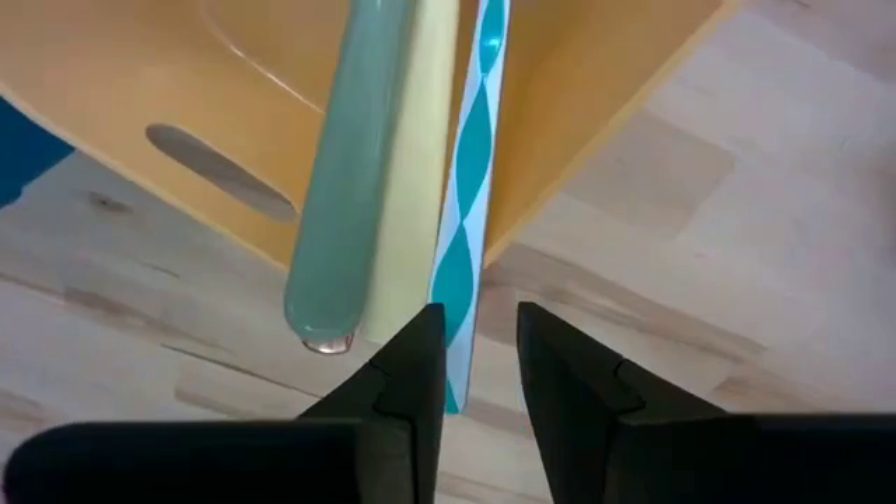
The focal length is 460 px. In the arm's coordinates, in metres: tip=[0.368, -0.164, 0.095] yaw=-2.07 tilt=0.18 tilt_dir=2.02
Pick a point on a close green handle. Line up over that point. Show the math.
Close green handle: at (325, 300)
Spot straight below the gripper: (490, 306)
Error right in the image ≈ -0.039 m
Error up in the image ≈ 0.006 m
Image right, in the arm's axes = (cos(yaw), sin(yaw)) = (cos(-2.07), sin(-2.07)) = (-0.479, -0.878)
Image up, in the arm's axes = (-sin(yaw), cos(yaw)) = (0.878, -0.479)
Move = error right × image right + error up × image up = -0.039 × (-0.479, -0.878) + 0.006 × (0.878, -0.479) = (0.024, 0.031) m
Goal = tip + move = (0.368, -0.164) + (0.024, 0.031) = (0.392, -0.133) m
Length of the move = √(0.024² + 0.031²) = 0.039 m
Lined up to begin with (within 0.02 m)? 0.039 ≥ 0.02, so no
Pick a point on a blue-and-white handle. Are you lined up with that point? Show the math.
Blue-and-white handle: at (452, 291)
Spot straight below the gripper: (490, 306)
Error right in the image ≈ -0.010 m
Error up in the image ≈ 0.004 m
Image right, in the arm's axes = (cos(yaw), sin(yaw)) = (cos(-2.07), sin(-2.07)) = (-0.479, -0.878)
Image up, in the arm's axes = (-sin(yaw), cos(yaw)) = (0.878, -0.479)
Move = error right × image right + error up × image up = -0.010 × (-0.479, -0.878) + 0.004 × (0.878, -0.479) = (0.008, 0.007) m
Goal = tip + move = (0.368, -0.164) + (0.008, 0.007) = (0.376, -0.157) m
Length of the move = √(0.008² + 0.007²) = 0.011 m
Lined up (within 0.02 m)? 0.011 < 0.02, so yes
